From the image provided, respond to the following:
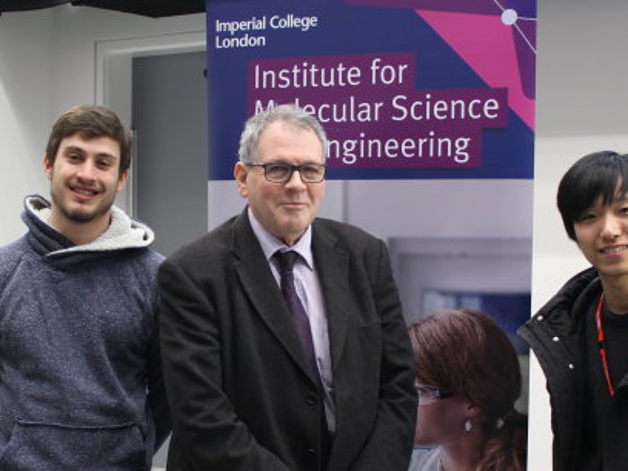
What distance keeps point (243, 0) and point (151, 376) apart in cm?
94

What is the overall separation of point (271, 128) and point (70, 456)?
2.45 ft

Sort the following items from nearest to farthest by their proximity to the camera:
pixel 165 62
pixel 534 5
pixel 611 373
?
pixel 611 373
pixel 534 5
pixel 165 62

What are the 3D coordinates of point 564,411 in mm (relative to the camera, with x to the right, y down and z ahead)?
(453, 321, 1910)

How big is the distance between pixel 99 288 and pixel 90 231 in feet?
0.39

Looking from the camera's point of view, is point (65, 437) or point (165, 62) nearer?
point (65, 437)

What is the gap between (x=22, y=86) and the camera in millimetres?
4704

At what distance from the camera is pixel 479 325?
7.63ft

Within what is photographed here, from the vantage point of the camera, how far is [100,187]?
6.64ft

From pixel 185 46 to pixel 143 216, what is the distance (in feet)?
3.05

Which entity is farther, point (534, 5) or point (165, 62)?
point (165, 62)

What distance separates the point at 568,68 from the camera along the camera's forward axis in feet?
12.1

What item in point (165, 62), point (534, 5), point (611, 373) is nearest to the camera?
point (611, 373)

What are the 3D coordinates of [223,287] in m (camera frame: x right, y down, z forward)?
(-0.16, 0.09, 1.86)

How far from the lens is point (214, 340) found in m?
1.82

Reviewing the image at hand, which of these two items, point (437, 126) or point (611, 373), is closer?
point (611, 373)

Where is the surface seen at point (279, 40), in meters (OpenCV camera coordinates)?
(-0.08, -0.46, 2.44)

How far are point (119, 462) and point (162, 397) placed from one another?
0.61 feet

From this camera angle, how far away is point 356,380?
73.7 inches

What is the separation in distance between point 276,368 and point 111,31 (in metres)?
3.20

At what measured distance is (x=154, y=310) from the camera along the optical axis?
6.80 ft

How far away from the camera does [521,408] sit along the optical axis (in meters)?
2.34

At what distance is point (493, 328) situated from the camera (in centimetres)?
232
